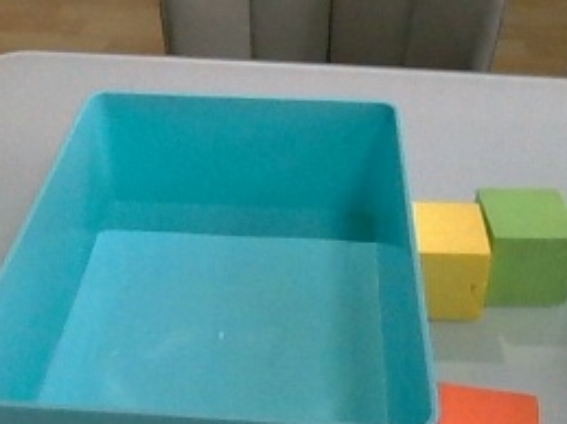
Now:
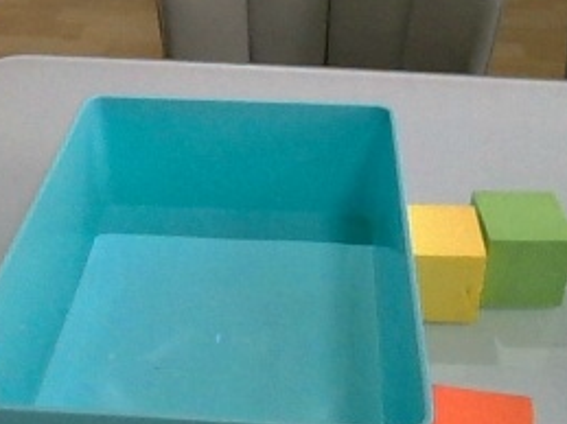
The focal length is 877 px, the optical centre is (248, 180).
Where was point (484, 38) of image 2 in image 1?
[488, 35]
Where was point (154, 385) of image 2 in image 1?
[157, 382]
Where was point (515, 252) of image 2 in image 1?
[520, 250]
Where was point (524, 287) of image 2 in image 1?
[528, 285]
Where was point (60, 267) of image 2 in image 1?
[63, 264]
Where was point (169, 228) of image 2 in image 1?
[172, 225]
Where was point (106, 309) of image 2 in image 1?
[109, 306]
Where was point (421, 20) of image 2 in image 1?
[424, 17]
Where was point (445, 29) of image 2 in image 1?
[448, 26]
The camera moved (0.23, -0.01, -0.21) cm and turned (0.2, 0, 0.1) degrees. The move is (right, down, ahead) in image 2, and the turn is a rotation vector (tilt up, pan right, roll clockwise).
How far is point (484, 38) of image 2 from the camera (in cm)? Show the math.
In image 1: (488, 35)
Lens distortion: small
With the camera's turn undone = (488, 35) rotated by (-0.2, 0, -0.1) degrees = (488, 38)
Shift in x = 488 − 484 = 4 px, too small to triangulate
Estimated depth ≈ 101.2 cm
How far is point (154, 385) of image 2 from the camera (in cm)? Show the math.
In image 1: (157, 382)
Lens distortion: small
With the camera's turn undone = (157, 382) rotated by (-0.2, 0, -0.1) degrees = (157, 385)
Shift in x = 157 − 154 = 3 px, too small to triangulate
Estimated depth ≈ 55.6 cm
